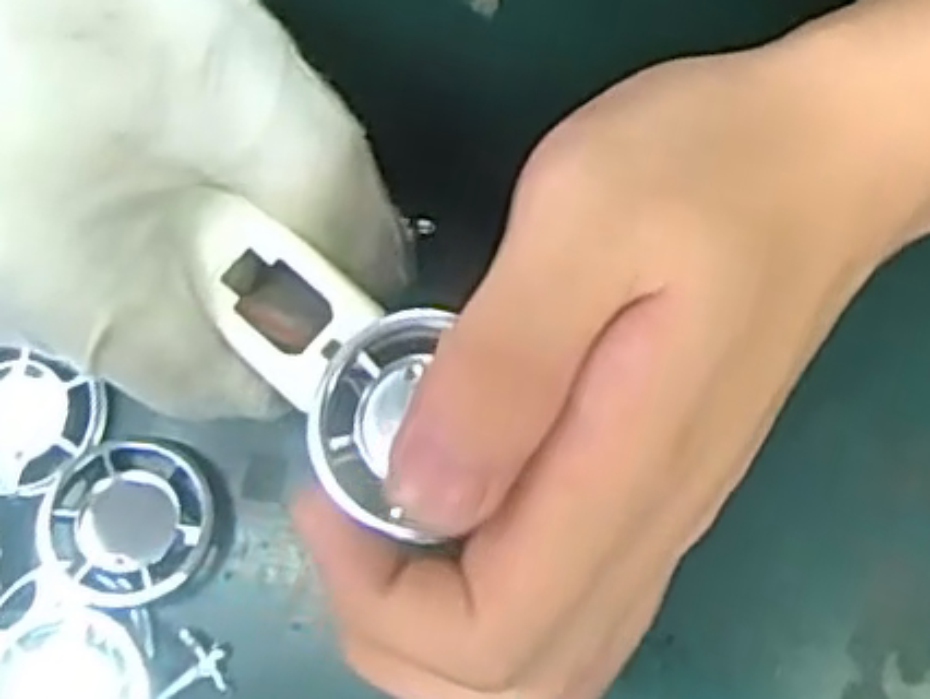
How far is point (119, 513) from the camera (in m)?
0.282
